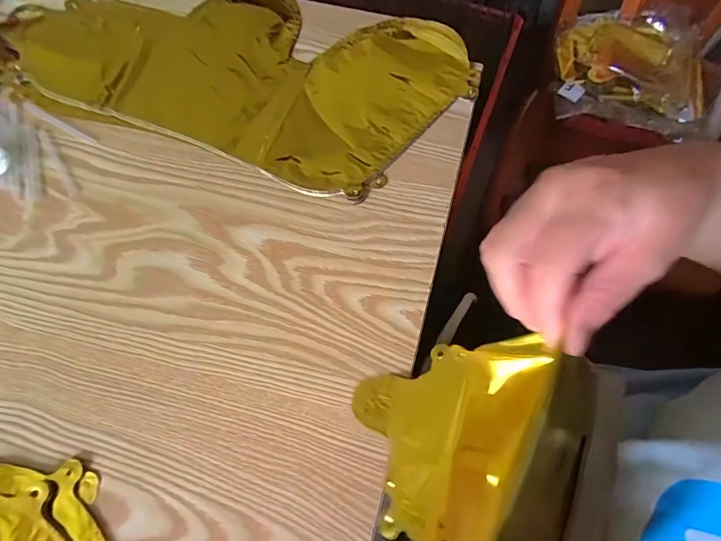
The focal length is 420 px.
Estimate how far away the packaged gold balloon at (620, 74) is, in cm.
74.2
